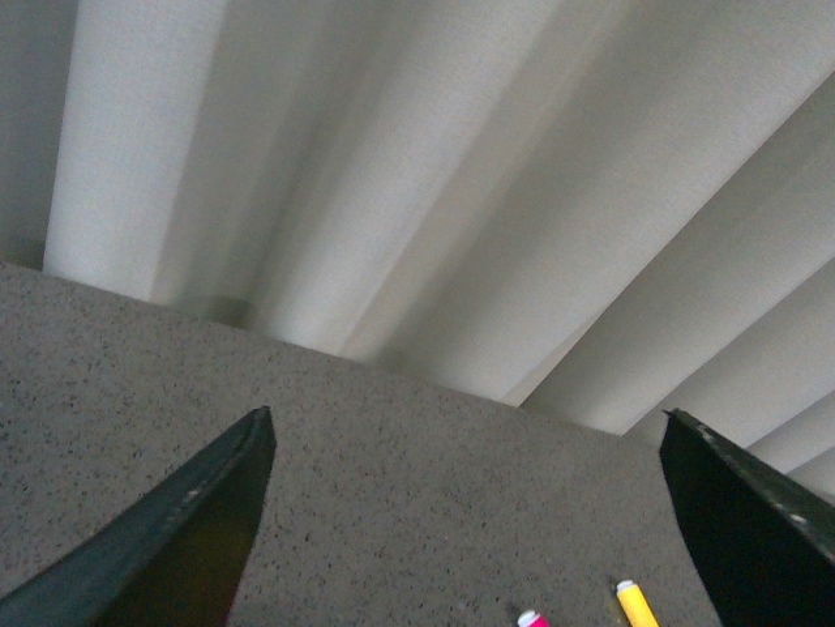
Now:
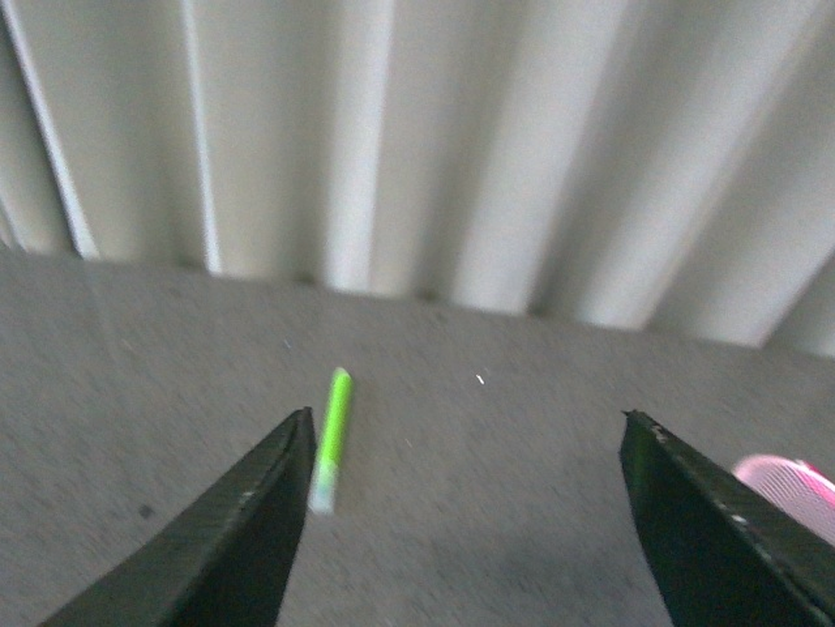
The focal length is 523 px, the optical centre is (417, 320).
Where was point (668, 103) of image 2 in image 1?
out of view
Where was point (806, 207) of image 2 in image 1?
[613, 208]
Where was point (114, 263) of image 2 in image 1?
out of view
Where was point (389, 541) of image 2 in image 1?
out of view
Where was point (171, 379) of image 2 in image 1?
out of view
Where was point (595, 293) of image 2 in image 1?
[303, 270]
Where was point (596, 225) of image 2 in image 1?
[320, 157]
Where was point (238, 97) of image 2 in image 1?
out of view
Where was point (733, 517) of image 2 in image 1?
on the gripper
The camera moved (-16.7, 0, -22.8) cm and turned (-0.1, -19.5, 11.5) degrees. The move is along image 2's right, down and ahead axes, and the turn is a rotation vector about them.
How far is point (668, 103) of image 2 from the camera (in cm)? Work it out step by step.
Same point in image 1: out of view, so can't triangulate
Depth ≈ 48.0 cm
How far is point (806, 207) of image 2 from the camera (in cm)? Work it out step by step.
Same point in image 1: (613, 208)
Lens distortion: small
Without the rotation = (613, 208) rotated by (0.1, 19.5, -11.5) degrees = (820, 118)
Parallax in y = 118 - 207 = -89 px
Pixels from centre = 118 - 320 = -202 px
Depth = (focal length · move down - pixels from centre · move ahead) / parallax = (523 · 0 - (-202) · (-22.8)) / (-89) = (0 - 4605.6) / (-89) = -4605.6 / (-89) = 51.7 cm
